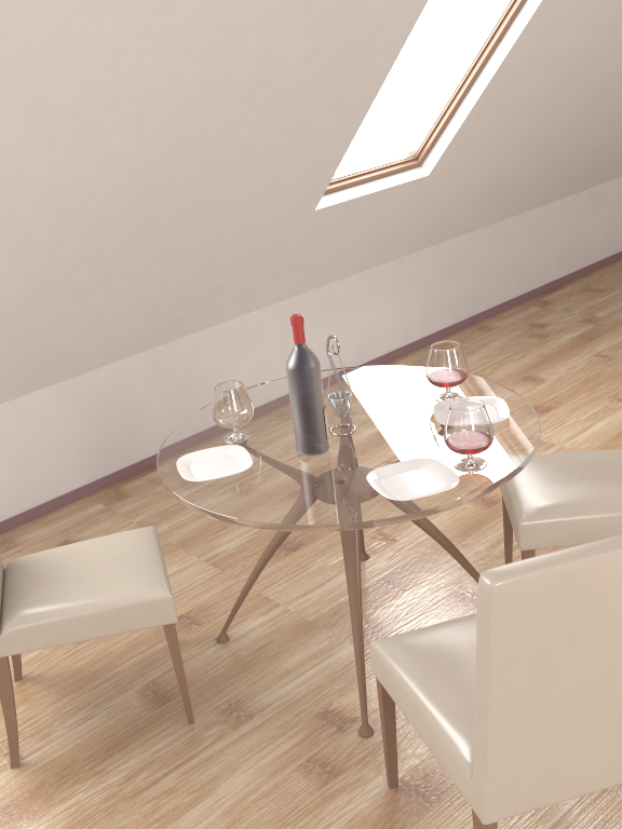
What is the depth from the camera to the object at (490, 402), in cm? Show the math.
Edge pixels: (433, 410), (509, 410)
Real span across the line of sight ≈ 23.8 cm
Apparent span = 509 - 433 = 76 px
Focal length ≈ 960 px
Distance from the camera = focal length × real span / apparent span = 960 × 23.8 / 76 = 300.6 cm
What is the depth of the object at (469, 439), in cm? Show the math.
Edge pixels: (469, 397), (469, 472)
Real span across the line of sight ≈ 20.7 cm
Apparent span = 472 - 397 = 75 px
Distance from the camera = focal length × real span / apparent span = 960 × 20.7 / 75 = 265.0 cm
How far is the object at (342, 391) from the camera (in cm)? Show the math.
Edge pixels: (331, 334), (343, 435)
Real span across the line of sight ≈ 31.9 cm
Apparent span = √((343 - 331)² + (435 - 334)²) = 102 px
Distance from the camera = focal length × real span / apparent span = 960 × 31.9 / 102 = 300.2 cm
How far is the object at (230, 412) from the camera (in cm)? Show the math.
Edge pixels: (235, 380), (230, 443)
Real span across the line of sight ≈ 20.6 cm
Apparent span = √((235 - 230)² + (443 - 380)²) = 63 px
Distance from the camera = focal length × real span / apparent span = 960 × 20.6 / 63 = 313.9 cm
